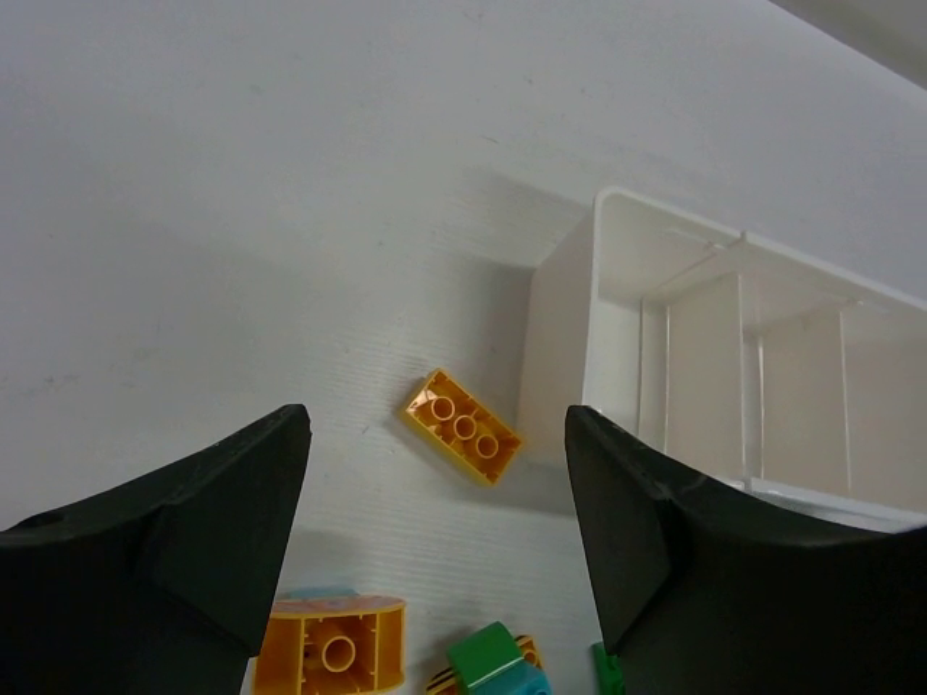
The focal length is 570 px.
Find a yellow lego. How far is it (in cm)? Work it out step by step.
Location: (442, 411)
Opposite edges: (419, 392), (507, 465)
Size in pixels = √((507 - 419)² + (465 - 392)²) = 114 px
Real size ≈ 6.2 cm
Distance = focal length · real size / size in pixels = 570 · 6.2 / 114 = 31.0 cm
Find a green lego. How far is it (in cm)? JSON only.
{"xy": [487, 652], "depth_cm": 27.1}
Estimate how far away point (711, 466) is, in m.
0.334
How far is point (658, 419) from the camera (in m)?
0.377
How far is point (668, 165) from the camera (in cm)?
44.1
